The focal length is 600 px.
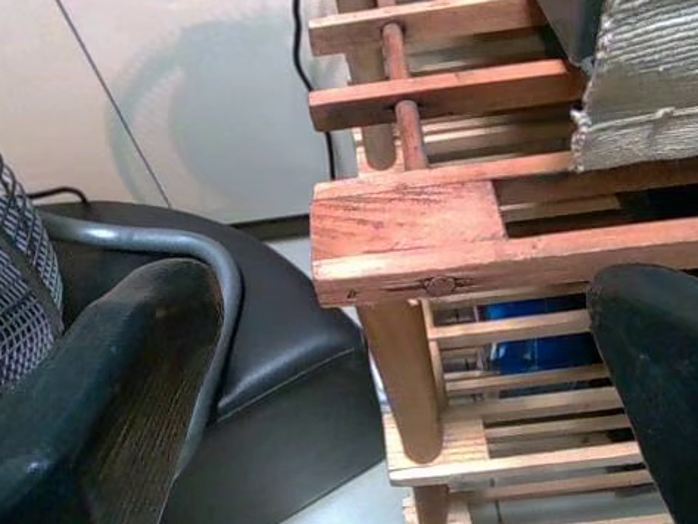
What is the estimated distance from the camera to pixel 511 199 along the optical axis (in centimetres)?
18.2

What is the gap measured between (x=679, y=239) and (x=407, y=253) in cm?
7.3

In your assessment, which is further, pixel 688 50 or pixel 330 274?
pixel 330 274

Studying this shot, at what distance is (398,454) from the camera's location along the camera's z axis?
34.1 centimetres

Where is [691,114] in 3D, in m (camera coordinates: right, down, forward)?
(0.081, -0.035, 0.138)

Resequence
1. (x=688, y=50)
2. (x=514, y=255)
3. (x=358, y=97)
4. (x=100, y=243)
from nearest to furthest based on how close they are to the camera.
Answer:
(x=688, y=50), (x=514, y=255), (x=358, y=97), (x=100, y=243)

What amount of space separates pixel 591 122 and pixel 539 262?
4.1cm

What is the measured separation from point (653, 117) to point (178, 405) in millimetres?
122

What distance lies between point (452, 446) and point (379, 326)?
5.58 inches

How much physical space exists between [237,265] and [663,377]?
0.528 metres

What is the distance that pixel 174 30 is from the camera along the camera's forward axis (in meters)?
0.652

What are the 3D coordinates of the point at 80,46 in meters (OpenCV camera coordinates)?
(-0.305, -0.245, 0.675)

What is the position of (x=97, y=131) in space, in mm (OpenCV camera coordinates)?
(-327, -170, 779)

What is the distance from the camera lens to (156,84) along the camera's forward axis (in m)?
0.716

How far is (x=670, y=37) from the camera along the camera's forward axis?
0.119 metres

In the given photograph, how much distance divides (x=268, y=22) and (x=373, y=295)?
0.542m

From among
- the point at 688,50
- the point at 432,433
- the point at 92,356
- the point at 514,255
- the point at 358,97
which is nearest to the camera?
the point at 92,356

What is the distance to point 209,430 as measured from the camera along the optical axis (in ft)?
1.631

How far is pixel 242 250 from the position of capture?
0.607 metres

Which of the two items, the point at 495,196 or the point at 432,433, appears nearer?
the point at 495,196

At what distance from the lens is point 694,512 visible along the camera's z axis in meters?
0.075

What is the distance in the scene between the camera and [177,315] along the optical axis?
0.272 feet

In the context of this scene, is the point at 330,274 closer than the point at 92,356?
No
